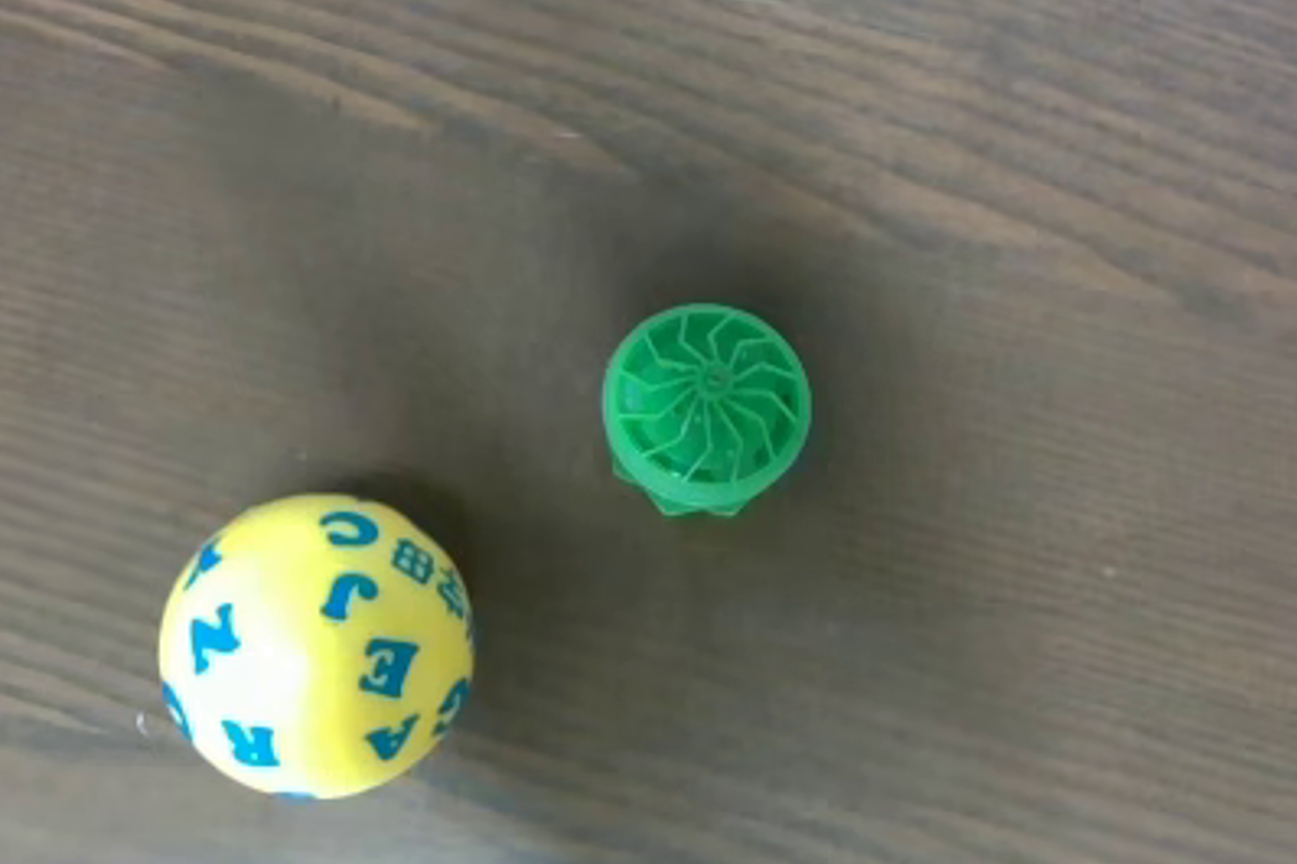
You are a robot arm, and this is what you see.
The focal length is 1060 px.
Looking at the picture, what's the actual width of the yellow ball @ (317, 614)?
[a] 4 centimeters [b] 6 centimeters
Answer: b
